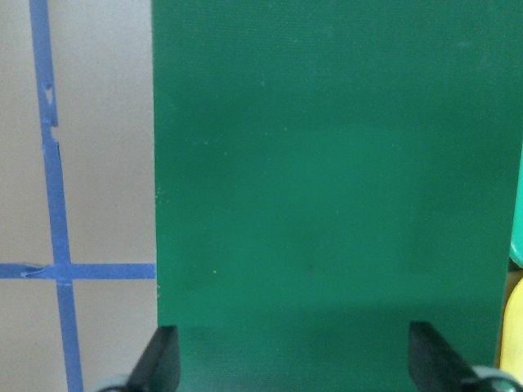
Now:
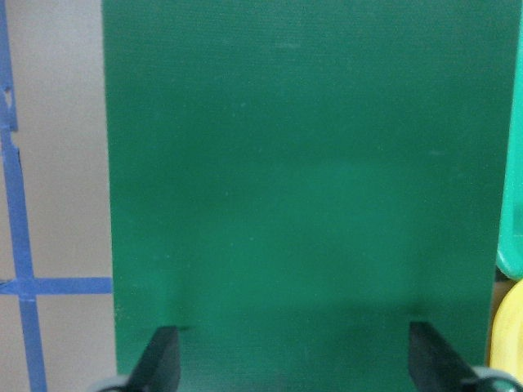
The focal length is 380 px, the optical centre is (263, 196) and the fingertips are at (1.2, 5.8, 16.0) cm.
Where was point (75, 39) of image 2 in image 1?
[113, 40]
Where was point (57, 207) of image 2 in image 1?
[93, 197]
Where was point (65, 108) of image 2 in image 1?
[103, 104]
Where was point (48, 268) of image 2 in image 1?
[84, 254]
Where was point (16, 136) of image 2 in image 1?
[56, 131]
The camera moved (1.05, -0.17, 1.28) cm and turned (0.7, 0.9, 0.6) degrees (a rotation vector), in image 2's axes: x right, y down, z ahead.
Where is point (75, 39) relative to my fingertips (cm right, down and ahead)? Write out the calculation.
Same point in image 1: (113, 40)
Lens distortion: small
With the camera's turn undone = (113, 40) rotated by (-0.7, -0.9, -0.6) degrees = (105, 46)
Parallax in x = 105 - 75 = 30 px
Pixels from centre = 105 - 263 = -158 px
Depth = (focal length * move right - pixels from centre * move ahead) / parallax = (380 * 1.05 - (-158) * 1.28) / 30 = (399 - (-202.24)) / 30 = 601.24 / 30 = 20.0 cm
Right of the camera = (x - centre x) * depth / focal length = (75 - 263) * 20.0 / 380 = -9.9 cm
Down from the camera = (y - centre y) * depth / focal length = (39 - 196) * 20.0 / 380 = -8.3 cm
Offset = (right, down, depth) - fingertips = (-9.9, -8.3, 20.0) - (1.2, 5.8, 16.0) = (-11.1, -14.1, 4.0) cm
Is that point where the fingertips would close? no
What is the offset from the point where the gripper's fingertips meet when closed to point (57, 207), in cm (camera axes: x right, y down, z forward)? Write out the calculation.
Same point in image 1: (93, 197)
Lens distortion: small
With the camera's turn undone = (93, 197) rotated by (-0.7, -0.9, -0.6) degrees = (86, 203)
Parallax in x = 86 - 57 = 29 px
Pixels from centre = 86 - 263 = -177 px
Depth = (focal length * move right - pixels from centre * move ahead) / parallax = (380 * 1.05 - (-177) * 1.28) / 29 = (399 - (-226.56)) / 29 = 625.56 / 29 = 21.6 cm
Right of the camera = (x - centre x) * depth / focal length = (57 - 263) * 21.6 / 380 = -11.7 cm
Down from the camera = (y - centre y) * depth / focal length = (207 - 196) * 21.6 / 380 = 0.6 cm
Offset = (right, down, depth) - fingertips = (-11.7, 0.6, 21.6) - (1.2, 5.8, 16.0) = (-12.9, -5.2, 5.6) cm
Is that point where the fingertips would close? no
